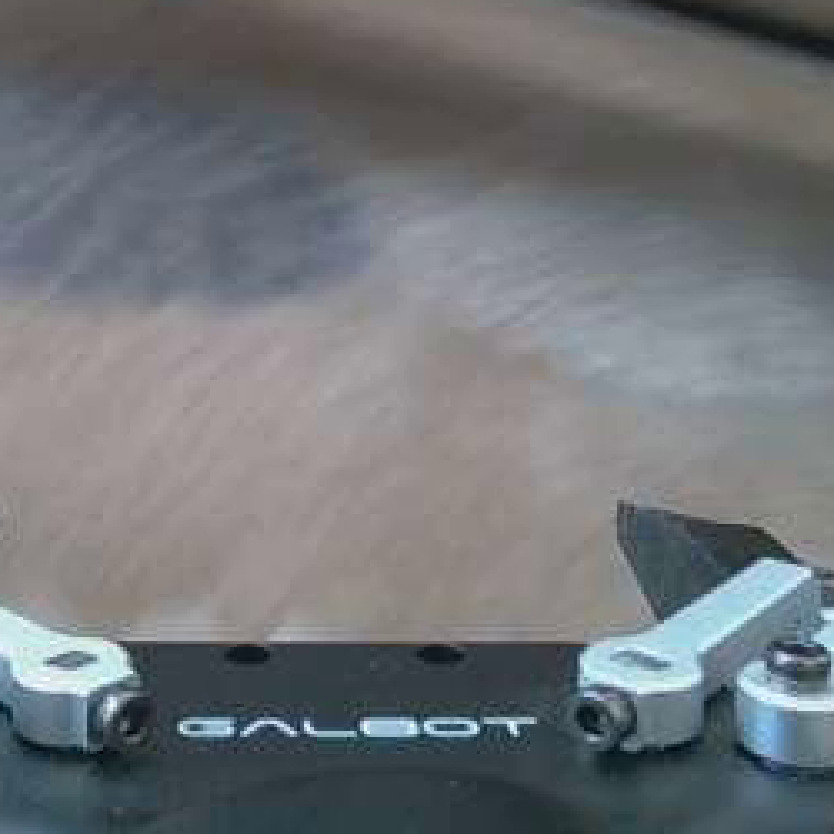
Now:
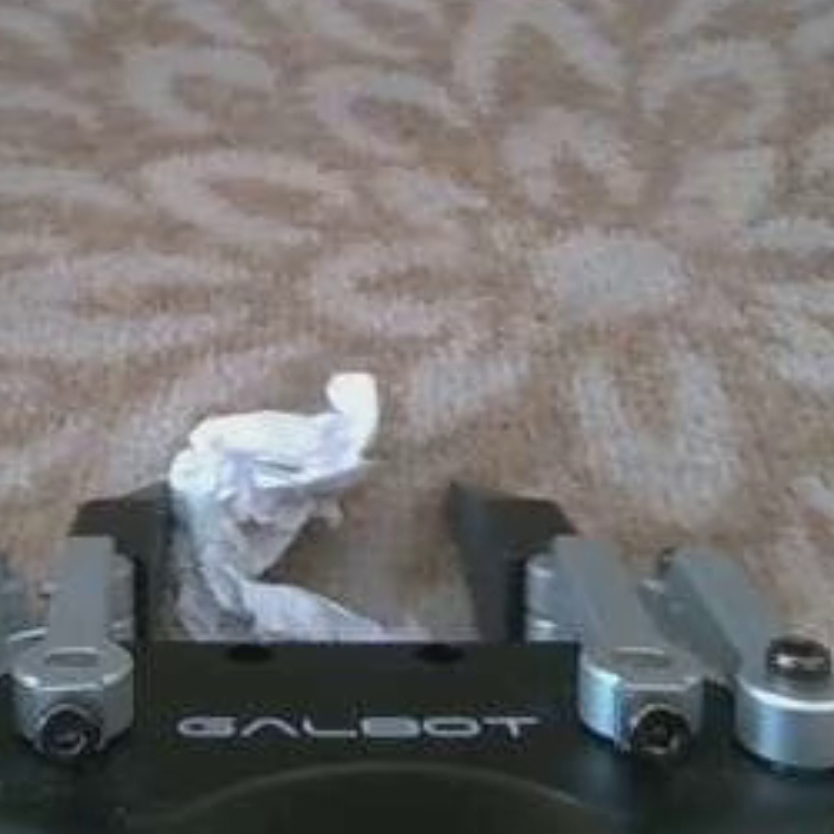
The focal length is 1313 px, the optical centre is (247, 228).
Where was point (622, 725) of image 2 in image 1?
moved
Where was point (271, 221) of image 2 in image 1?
out of view
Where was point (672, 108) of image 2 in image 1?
out of view
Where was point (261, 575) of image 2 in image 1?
out of view
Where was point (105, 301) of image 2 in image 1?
out of view
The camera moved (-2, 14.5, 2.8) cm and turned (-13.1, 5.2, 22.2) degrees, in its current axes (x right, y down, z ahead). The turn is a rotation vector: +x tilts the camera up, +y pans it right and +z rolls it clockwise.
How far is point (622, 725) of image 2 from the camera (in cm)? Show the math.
Same point in image 1: it moved, so can't triangulate
Estimated depth ≈ 12.7 cm
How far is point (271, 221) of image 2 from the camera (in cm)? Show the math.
Same point in image 1: out of view, so can't triangulate
Estimated depth ≈ 29.8 cm
